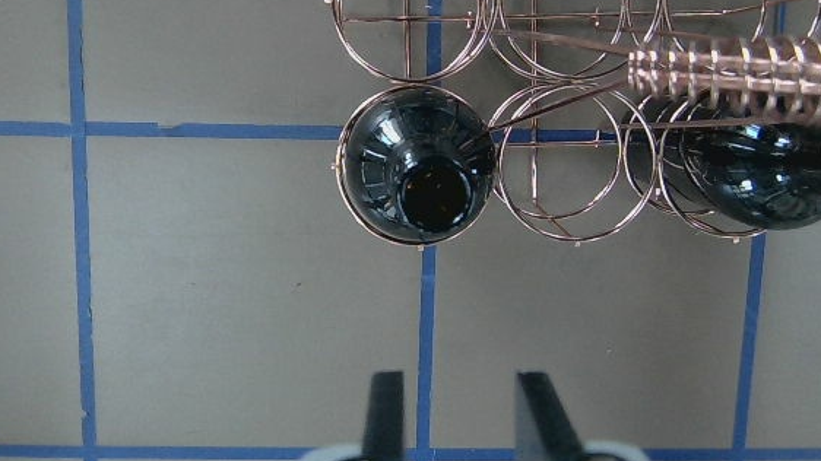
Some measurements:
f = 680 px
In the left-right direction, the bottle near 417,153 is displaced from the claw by 0.010 m to the left.
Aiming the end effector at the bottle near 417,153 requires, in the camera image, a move up.
